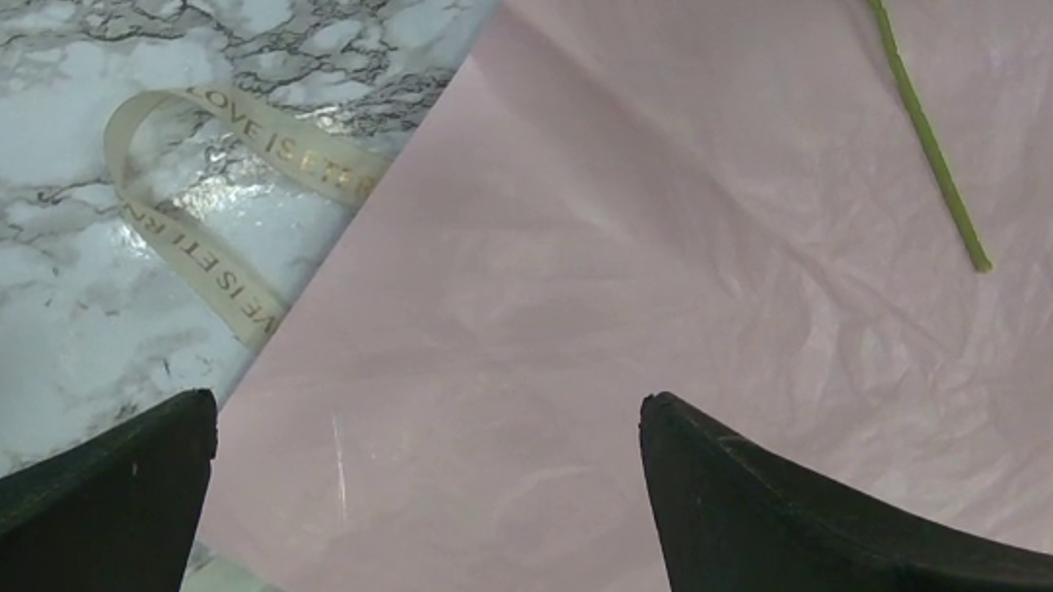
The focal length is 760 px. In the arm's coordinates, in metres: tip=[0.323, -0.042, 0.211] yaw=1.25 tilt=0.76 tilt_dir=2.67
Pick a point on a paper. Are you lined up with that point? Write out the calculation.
Paper: at (666, 187)
Where the gripper would land, going straight down: (385, 303)
Error right in the image ≈ 0.127 m
Error up in the image ≈ 0.050 m
Image right, in the arm's axes = (cos(yaw), sin(yaw)) = (cos(1.25), sin(1.25)) = (0.315, 0.949)
Image up, in the arm's axes = (-sin(yaw), cos(yaw)) = (-0.949, 0.315)
Move = error right × image right + error up × image up = 0.127 × (0.315, 0.949) + 0.050 × (-0.949, 0.315) = (-0.007, 0.136) m
Target = tip + move = (0.323, -0.042) + (-0.007, 0.136) = (0.316, 0.094) m
Distance to move = √((-0.007)² + 0.136²) = 0.136 m
Lined up (within 0.02 m)? 0.136 ≥ 0.02, so no
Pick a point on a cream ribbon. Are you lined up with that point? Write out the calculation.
Cream ribbon: at (324, 162)
Where the gripper would land, going straight down: (385, 303)
Error right in the image ≈ -0.025 m
Error up in the image ≈ 0.060 m
Image right, in the arm's axes = (cos(yaw), sin(yaw)) = (cos(1.25), sin(1.25)) = (0.315, 0.949)
Image up, in the arm's axes = (-sin(yaw), cos(yaw)) = (-0.949, 0.315)
Move = error right × image right + error up × image up = -0.025 × (0.315, 0.949) + 0.060 × (-0.949, 0.315) = (-0.065, -0.005) m
Target = tip + move = (0.323, -0.042) + (-0.065, -0.005) = (0.258, -0.047) m
Distance to move = √((-0.065)² + (-0.005)²) = 0.065 m
Lined up (within 0.02 m)? 0.065 ≥ 0.02, so no
